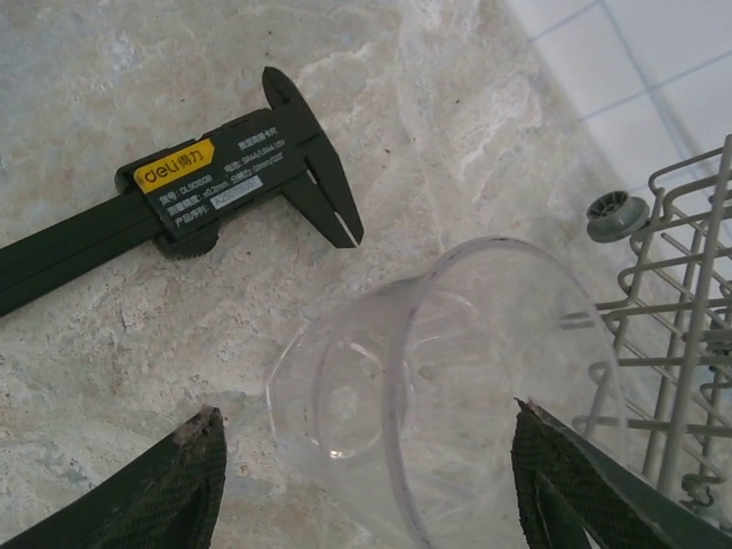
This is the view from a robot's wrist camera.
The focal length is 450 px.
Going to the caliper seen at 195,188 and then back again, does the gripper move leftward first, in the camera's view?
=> Yes.
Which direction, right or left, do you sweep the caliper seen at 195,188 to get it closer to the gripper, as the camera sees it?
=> Right.
